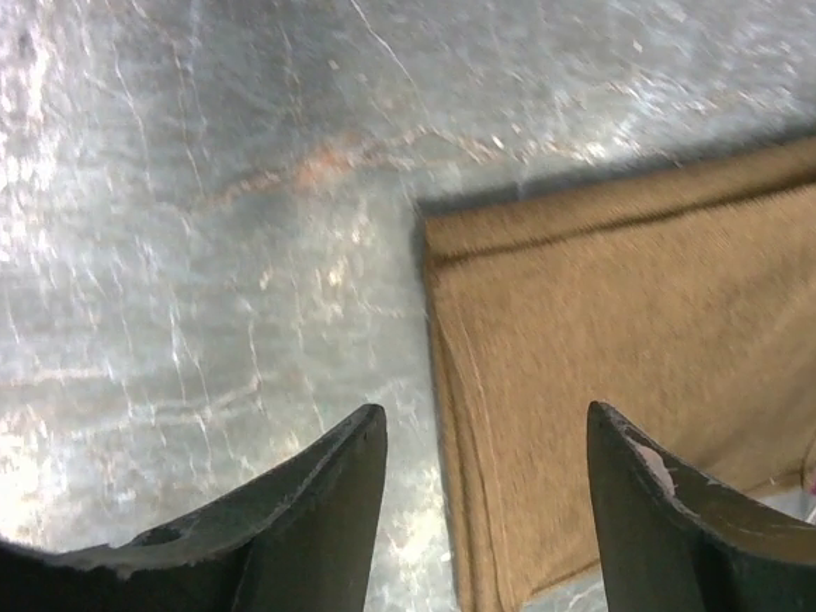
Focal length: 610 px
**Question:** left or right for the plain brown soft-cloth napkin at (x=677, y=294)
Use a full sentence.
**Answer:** To grasp the plain brown soft-cloth napkin, the jaws have to slide right.

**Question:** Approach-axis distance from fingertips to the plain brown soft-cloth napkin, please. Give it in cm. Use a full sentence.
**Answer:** Along where the gripper points, the separation between its tips and the plain brown soft-cloth napkin is 8.5 cm.

